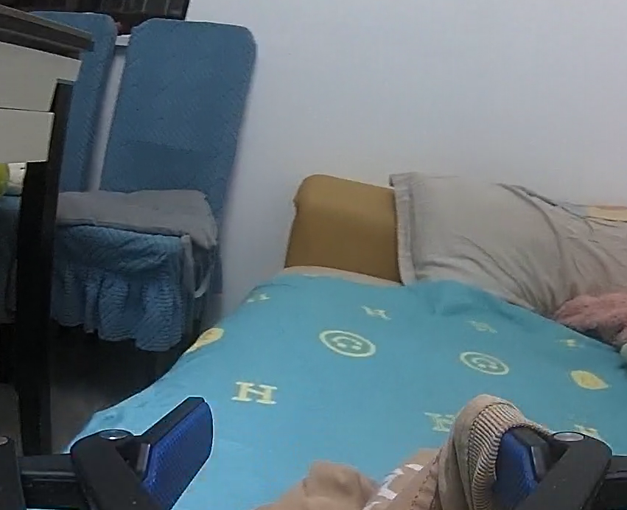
> Of the spot at pixel (258,233) and the spot at pixel (578,427), which has the smaller depth? Reply in plain English.
The spot at pixel (578,427) sits closer.
> Camera distance of the spot at pixel (21,344), in m? Reply in plain English.
0.82 m, roughly.
> Quick one: depth of the spot at pixel (144,141), in m? Reply in plain English.
Estimated at 1.36 m.
> Can you tell me whether the spot at pixel (572,410) or the spot at pixel (600,191) is closer to the camera? Reply in plain English.
It's the spot at pixel (572,410).
> In the actual world, the spot at pixel (144,141) is how far from the spot at pixel (258,233), in m? Reply in plain English.
My estimate is 0.39 m.
> The spot at pixel (21,344) to the spot at pixel (572,410), how far, in m? Reply in plain English.
That's roughly 0.85 m.
